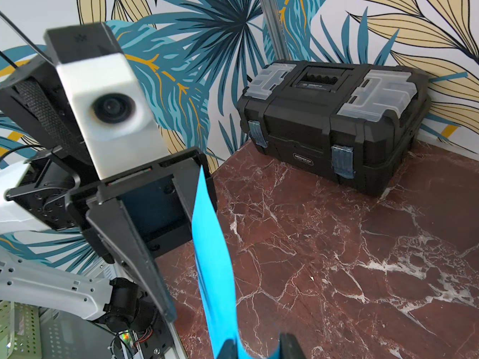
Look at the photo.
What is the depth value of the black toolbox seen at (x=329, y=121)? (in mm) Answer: Roughly 469 millimetres.
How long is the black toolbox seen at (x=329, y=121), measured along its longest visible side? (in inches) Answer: Roughly 16.1 inches.
